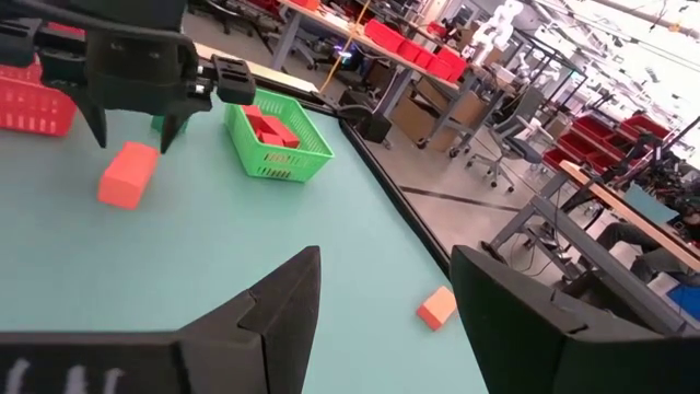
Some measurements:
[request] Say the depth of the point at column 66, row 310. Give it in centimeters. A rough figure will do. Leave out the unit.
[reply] 22
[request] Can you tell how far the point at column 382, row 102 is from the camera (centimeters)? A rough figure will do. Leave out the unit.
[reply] 316
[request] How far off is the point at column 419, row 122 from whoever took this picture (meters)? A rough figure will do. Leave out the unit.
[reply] 3.56
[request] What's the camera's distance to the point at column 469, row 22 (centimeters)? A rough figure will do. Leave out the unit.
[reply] 324
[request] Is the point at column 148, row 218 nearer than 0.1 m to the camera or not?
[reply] no
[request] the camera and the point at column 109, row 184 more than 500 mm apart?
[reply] no
